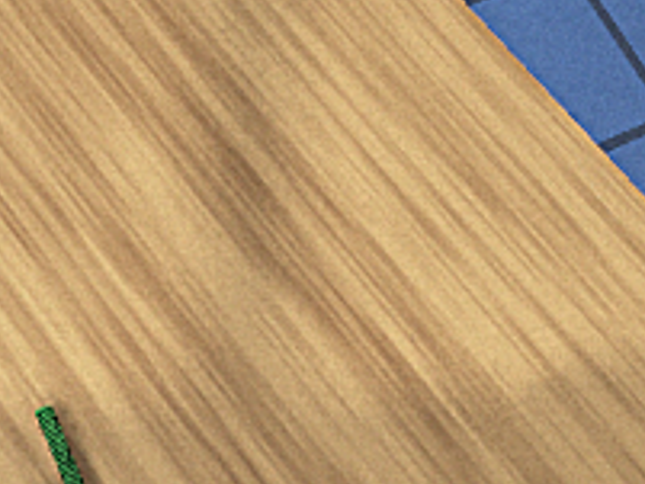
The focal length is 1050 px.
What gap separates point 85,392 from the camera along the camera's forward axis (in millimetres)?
205

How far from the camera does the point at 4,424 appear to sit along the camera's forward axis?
200 millimetres

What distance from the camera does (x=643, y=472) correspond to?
21.6cm

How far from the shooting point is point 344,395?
213 mm
